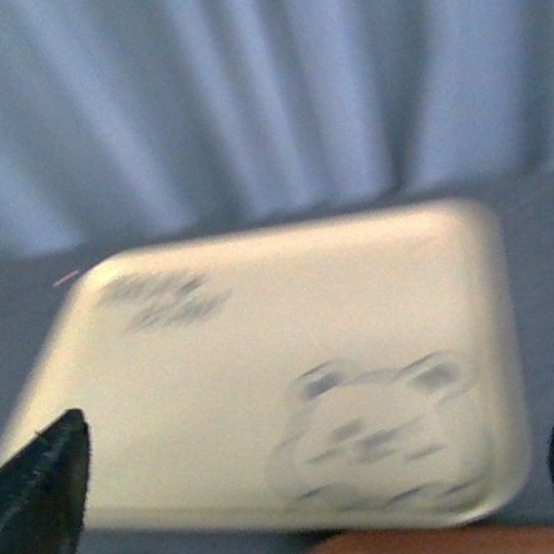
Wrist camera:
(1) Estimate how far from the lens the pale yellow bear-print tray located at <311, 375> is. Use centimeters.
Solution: Approx. 39.1 centimeters.
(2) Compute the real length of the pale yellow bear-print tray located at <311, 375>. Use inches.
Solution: Approx. 12.8 inches.
